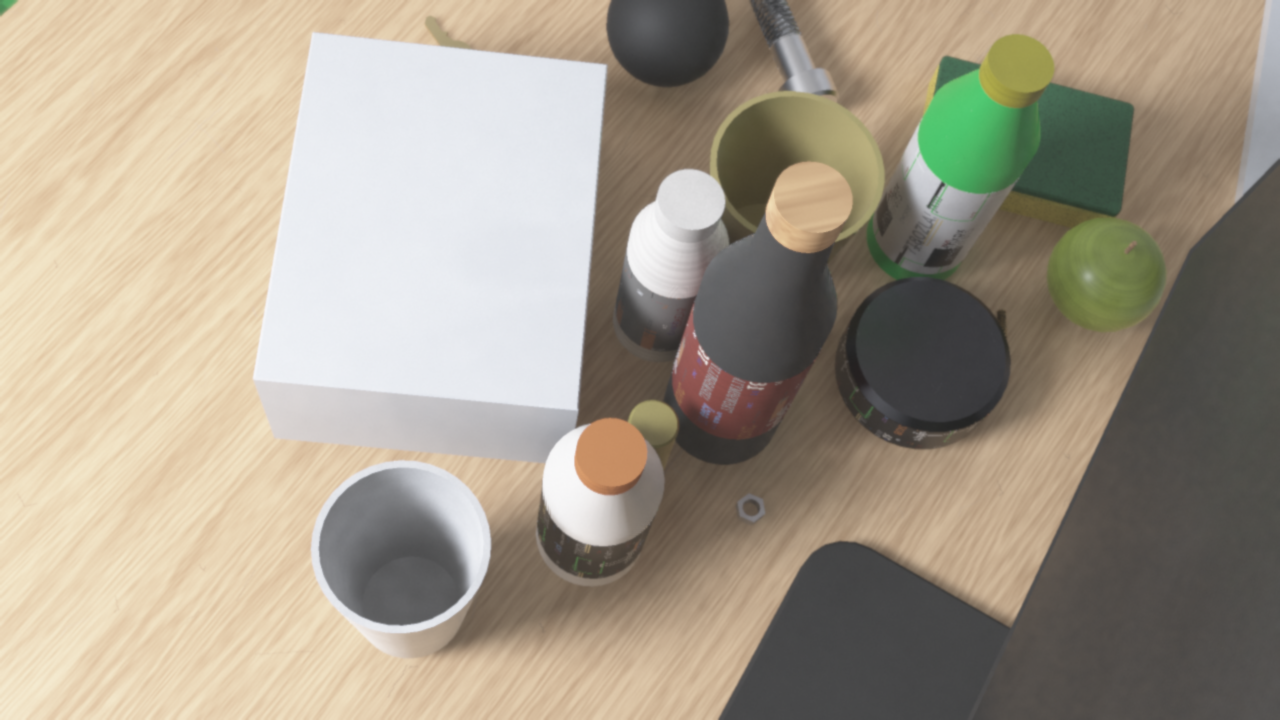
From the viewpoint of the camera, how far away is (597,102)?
0.76 m

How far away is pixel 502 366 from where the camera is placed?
27.52 inches

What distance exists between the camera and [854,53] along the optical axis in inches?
34.63

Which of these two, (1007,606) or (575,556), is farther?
(1007,606)

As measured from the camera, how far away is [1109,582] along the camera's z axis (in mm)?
520

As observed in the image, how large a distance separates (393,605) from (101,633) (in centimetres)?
13.5

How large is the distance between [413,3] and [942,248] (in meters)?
0.32

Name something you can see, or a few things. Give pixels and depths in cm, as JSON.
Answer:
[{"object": "nut", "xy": [754, 501], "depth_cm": 76.8}, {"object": "box", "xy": [434, 251], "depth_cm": 71.7}]

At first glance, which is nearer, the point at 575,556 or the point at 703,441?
the point at 575,556

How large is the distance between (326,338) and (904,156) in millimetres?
296

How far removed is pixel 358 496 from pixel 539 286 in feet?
0.43

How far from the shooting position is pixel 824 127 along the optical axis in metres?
0.77

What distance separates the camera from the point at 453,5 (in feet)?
2.84

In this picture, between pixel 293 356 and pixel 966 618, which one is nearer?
pixel 293 356

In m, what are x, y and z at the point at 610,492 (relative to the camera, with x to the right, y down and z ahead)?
(-0.012, 0.055, 0.645)

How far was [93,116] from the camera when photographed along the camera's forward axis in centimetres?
81.6

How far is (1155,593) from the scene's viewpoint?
0.46 metres

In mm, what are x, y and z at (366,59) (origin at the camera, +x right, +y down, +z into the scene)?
(-133, -147, 752)
